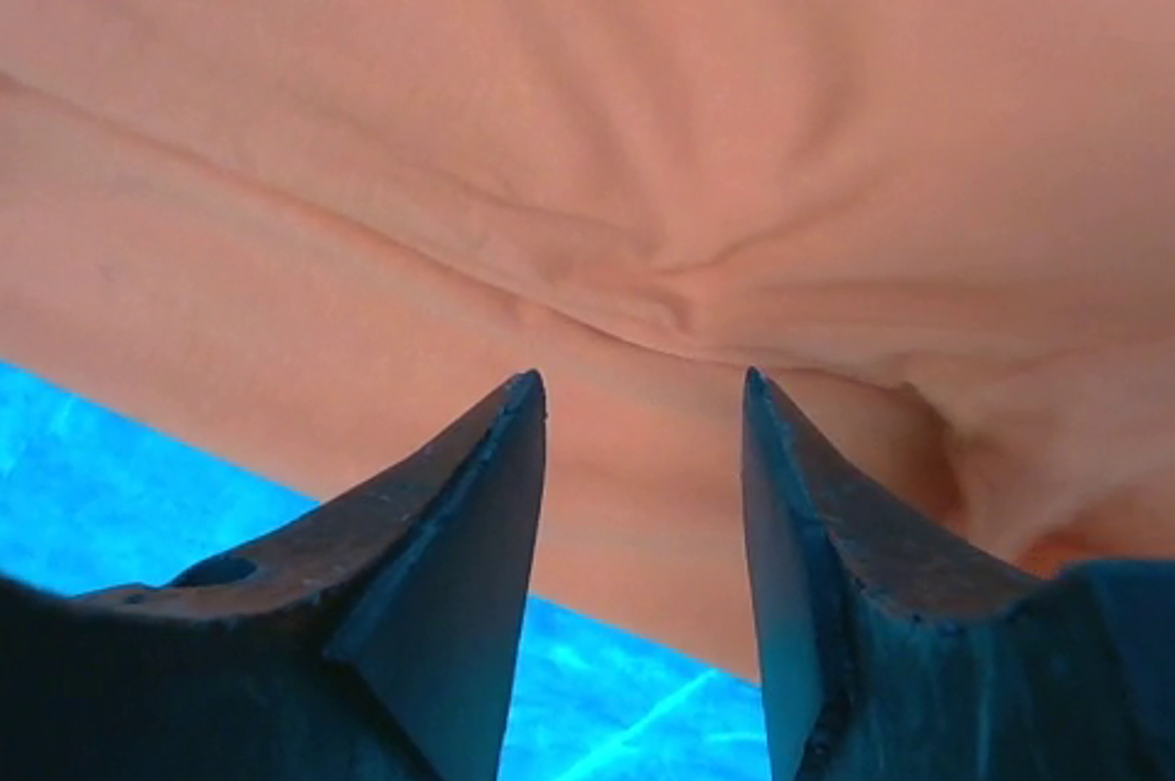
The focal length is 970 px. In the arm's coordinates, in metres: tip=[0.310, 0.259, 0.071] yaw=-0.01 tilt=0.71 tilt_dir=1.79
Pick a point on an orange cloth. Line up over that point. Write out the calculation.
Orange cloth: at (355, 57)
Going straight down, the gripper lands at: (705, 314)
Error right in the picture: about -0.077 m
Error up in the picture: about 0.054 m
Picture right, in the arm's axes = (cos(yaw), sin(yaw)) = (cos(-0.01), sin(-0.01)) = (1.000, -0.010)
Picture up, in the arm's axes = (-sin(yaw), cos(yaw)) = (0.010, 1.000)
Move = error right * picture right + error up * picture up = -0.077 * (1.000, -0.010) + 0.054 * (0.010, 1.000) = (-0.076, 0.055) m
Target = tip + move = (0.310, 0.259) + (-0.076, 0.055) = (0.234, 0.314) m
Distance to move = sqrt((-0.076)^2 + 0.055^2) = 0.094 m
Lined up to begin with (within 0.02 m)? 0.094 >= 0.02, so no
